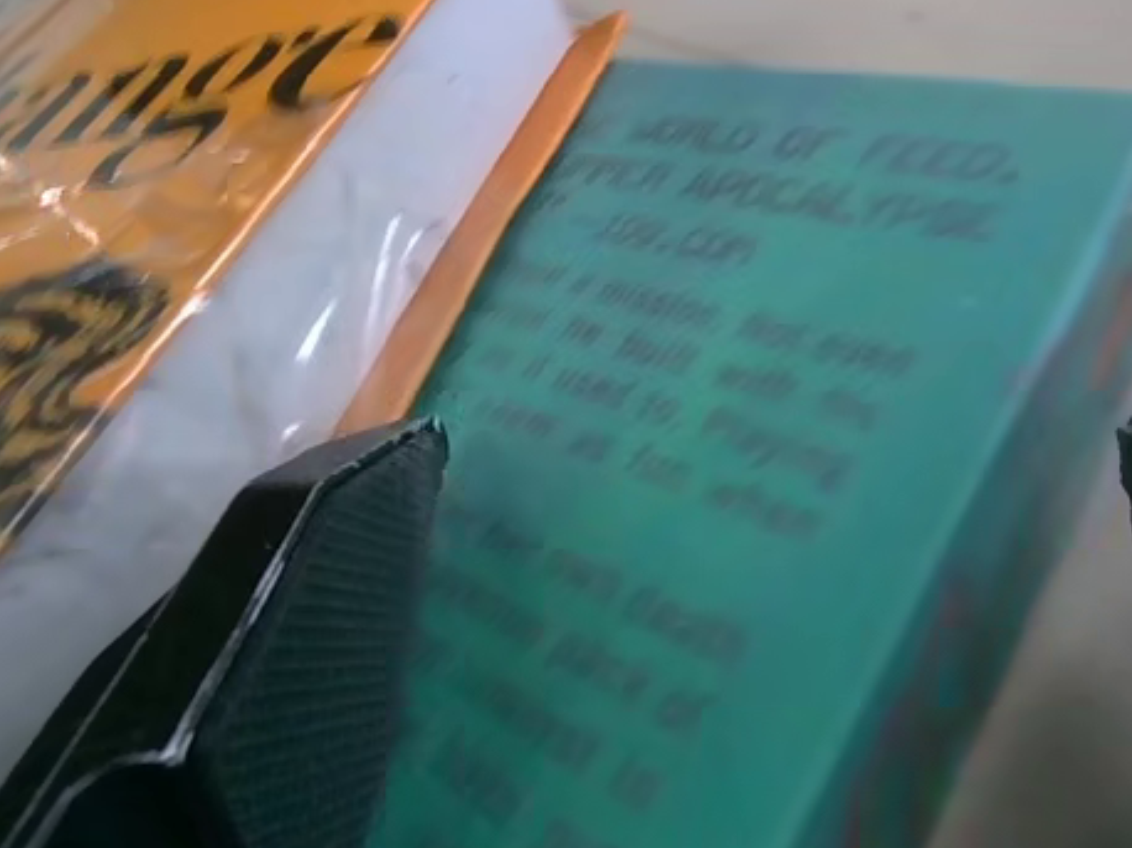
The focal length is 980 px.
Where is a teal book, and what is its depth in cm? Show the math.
Position in the image: (777, 386)
Endpoints: (448, 475), (1050, 565)
Size in pixels = √((1050 − 448)² + (565 − 475)²) = 609 px
Actual size ≈ 6.2 cm
Depth = focal length × actual size ÷ size in pixels = 980 × 6.2 ÷ 609 = 10.0 cm
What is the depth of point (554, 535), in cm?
9.4
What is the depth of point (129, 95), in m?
0.145
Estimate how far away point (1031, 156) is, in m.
0.100
